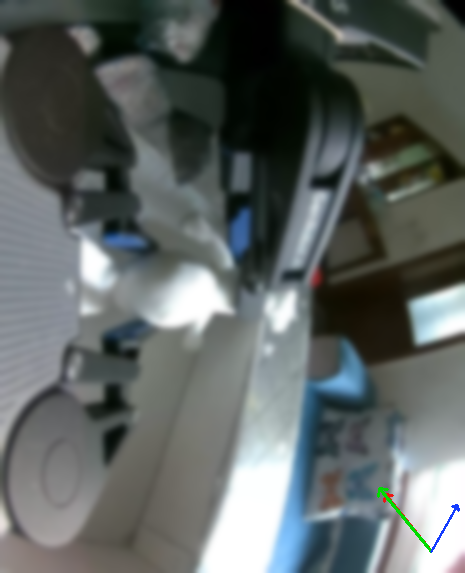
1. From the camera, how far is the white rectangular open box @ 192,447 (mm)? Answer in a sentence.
Along the camera's viewing axis, the white rectangular open box @ 192,447 is 166 millimetres out.
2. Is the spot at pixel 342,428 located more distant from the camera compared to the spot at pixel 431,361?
no
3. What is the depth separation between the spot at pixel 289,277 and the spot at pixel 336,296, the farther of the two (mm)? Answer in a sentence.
Seen from the camera, the spot at pixel 336,296 lies further off than the spot at pixel 289,277 by about 2182 millimetres.
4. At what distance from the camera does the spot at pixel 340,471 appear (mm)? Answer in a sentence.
From where the picture was taken, the spot at pixel 340,471 is about 921 millimetres away.
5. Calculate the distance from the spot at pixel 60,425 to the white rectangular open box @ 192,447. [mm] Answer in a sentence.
Measured in 3D, the distance from the spot at pixel 60,425 to the white rectangular open box @ 192,447 is 147 millimetres.
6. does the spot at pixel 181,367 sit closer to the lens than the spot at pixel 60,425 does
no
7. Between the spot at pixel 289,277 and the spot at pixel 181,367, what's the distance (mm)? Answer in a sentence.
The real-world distance between the spot at pixel 289,277 and the spot at pixel 181,367 is approximately 148 millimetres.
